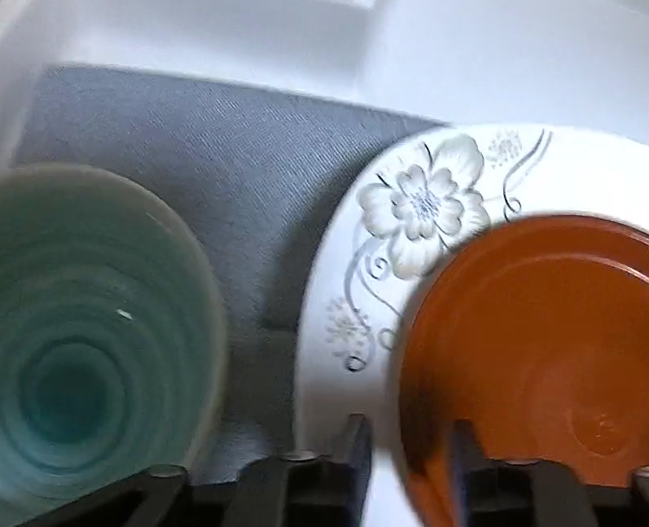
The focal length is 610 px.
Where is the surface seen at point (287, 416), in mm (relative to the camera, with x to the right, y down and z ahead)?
(-13, 50, 199)

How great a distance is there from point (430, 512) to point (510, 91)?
8.25 inches

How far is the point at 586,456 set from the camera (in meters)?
0.174

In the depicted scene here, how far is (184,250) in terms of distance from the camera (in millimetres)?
174

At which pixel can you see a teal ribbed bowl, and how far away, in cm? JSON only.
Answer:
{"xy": [44, 346], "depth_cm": 19.8}

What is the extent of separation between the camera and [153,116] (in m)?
0.243

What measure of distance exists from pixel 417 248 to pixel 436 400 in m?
0.052

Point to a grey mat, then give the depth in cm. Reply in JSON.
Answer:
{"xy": [188, 128], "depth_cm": 24.3}

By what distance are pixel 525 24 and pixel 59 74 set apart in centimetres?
24.3

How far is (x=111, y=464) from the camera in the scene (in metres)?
0.184

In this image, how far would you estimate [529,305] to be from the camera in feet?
0.640

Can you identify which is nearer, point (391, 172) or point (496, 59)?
point (391, 172)

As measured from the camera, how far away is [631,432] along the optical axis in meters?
0.179

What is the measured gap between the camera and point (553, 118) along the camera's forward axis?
27.8cm

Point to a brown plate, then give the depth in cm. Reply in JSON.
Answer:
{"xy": [581, 362], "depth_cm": 18.9}

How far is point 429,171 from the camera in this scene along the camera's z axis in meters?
0.209

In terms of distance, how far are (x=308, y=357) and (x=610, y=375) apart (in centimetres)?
10.2

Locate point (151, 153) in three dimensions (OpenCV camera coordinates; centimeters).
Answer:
(-7.0, -4.4, 23.5)

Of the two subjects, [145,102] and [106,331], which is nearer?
[106,331]

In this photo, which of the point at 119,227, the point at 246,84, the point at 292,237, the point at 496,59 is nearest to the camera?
the point at 119,227
